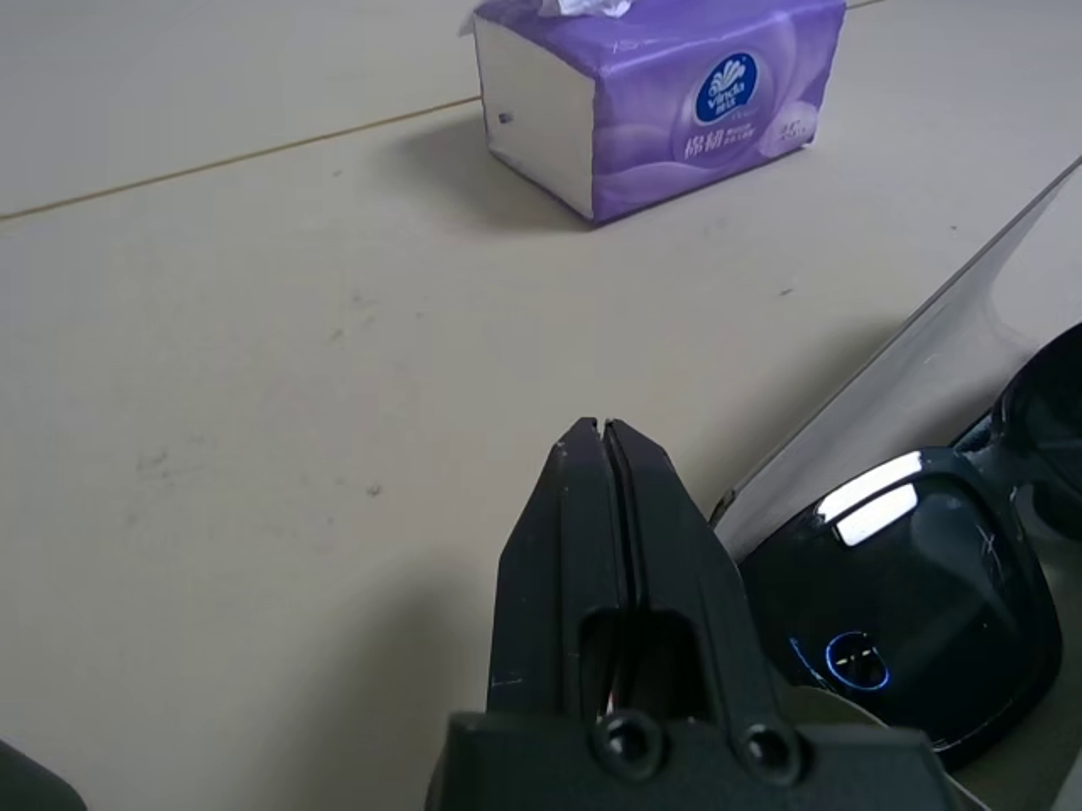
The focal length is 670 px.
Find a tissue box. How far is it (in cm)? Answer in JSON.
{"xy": [648, 105], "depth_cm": 23.8}
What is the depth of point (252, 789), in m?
0.135
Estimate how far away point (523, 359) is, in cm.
21.8
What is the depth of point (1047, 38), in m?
0.377
